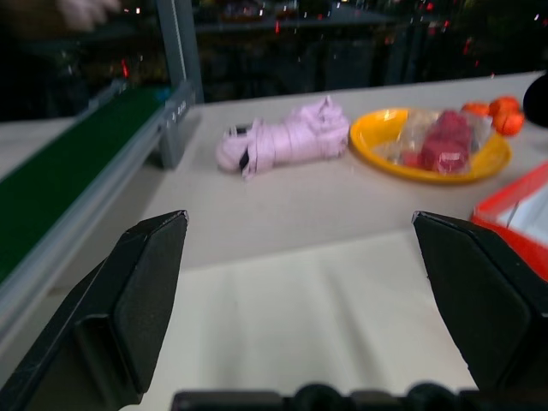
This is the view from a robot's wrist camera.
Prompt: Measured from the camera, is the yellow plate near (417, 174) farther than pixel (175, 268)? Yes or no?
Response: yes

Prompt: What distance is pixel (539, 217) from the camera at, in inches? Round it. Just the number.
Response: 11

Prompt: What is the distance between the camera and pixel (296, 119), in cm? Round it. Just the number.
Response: 41

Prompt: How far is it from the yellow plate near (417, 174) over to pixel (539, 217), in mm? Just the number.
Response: 121

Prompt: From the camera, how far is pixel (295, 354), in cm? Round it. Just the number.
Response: 22

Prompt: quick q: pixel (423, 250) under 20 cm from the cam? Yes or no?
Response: yes

